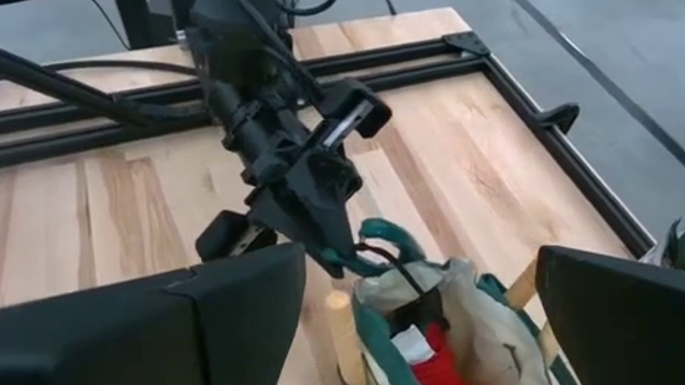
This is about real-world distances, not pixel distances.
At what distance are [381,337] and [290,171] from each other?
13.1cm

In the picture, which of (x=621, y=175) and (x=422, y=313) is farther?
(x=621, y=175)

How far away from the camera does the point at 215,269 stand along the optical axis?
0.261ft

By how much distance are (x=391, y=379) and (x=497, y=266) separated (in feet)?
0.94

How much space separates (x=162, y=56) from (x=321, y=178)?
465 millimetres

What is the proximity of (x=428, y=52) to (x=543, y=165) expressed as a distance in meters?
0.26

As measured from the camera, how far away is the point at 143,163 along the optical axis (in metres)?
0.59

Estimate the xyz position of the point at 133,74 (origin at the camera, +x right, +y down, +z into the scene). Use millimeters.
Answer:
(-289, -164, 679)

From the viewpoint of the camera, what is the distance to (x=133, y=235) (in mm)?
532

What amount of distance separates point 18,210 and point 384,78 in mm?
481

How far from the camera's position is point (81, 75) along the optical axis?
26.31 inches

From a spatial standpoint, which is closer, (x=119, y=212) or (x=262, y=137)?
(x=262, y=137)

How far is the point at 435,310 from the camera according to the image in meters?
0.35

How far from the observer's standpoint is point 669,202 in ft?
6.00

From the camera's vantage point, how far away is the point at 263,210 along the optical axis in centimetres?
35.8

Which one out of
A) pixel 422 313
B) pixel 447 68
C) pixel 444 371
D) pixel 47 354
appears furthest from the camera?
pixel 447 68

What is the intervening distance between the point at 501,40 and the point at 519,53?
124 millimetres

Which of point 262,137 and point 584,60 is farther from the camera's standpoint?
point 584,60

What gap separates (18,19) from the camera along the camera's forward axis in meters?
2.03

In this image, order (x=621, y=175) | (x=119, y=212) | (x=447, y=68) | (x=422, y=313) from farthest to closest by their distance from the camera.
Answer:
(x=621, y=175) > (x=447, y=68) > (x=119, y=212) > (x=422, y=313)

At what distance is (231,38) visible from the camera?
1.161ft

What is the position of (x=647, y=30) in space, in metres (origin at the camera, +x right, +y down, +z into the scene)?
(1.767, -0.942, 2.602)

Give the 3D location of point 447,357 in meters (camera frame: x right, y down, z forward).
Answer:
(0.074, 0.116, 0.332)
